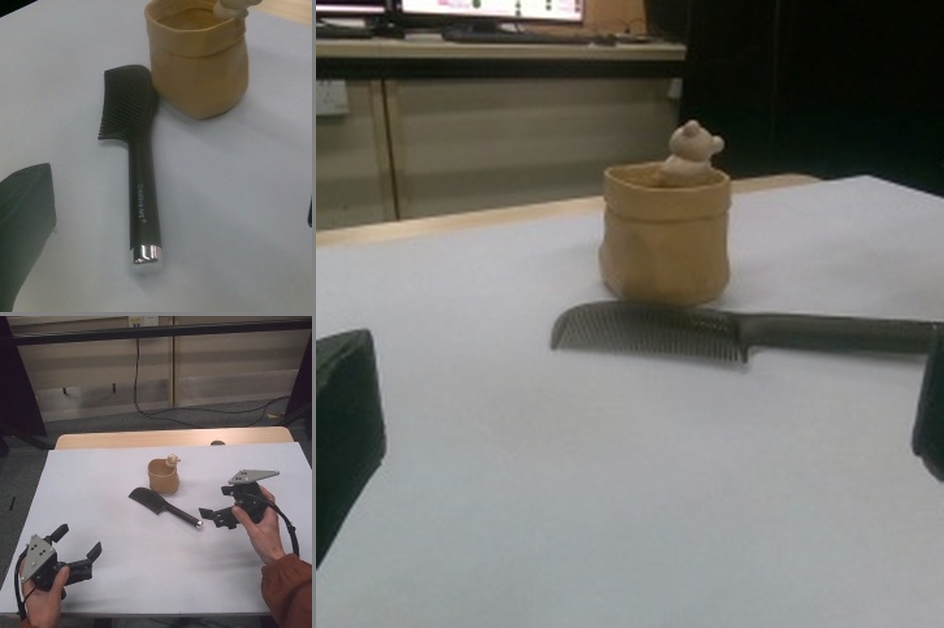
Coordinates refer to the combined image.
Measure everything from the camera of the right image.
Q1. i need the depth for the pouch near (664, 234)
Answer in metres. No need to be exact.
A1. It's roughly 0.33m from the lens.

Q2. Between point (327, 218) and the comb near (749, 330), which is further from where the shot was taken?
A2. Probably point (327, 218).

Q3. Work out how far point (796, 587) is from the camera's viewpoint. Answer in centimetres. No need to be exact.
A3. Looks like 19cm.

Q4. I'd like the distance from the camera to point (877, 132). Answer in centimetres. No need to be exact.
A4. Looks like 110cm.

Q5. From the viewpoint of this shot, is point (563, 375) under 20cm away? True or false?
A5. False.

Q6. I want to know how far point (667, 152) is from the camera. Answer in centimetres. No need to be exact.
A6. 186cm.

